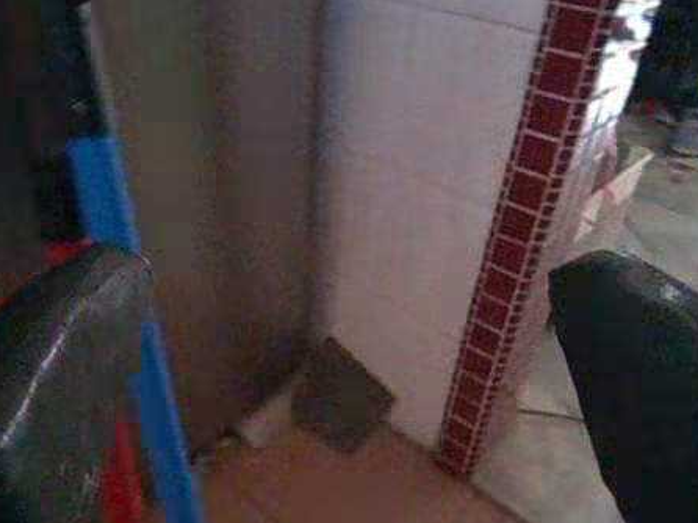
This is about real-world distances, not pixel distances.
The segment joining pixel 482,2 and pixel 219,467 has a length of 0.807 m.
The camera is separated from pixel 219,467 by 1.045 m.
The image puts pixel 254,473 at a depth of 1.041 m.
The camera is separated from pixel 385,196 by 0.974 m.
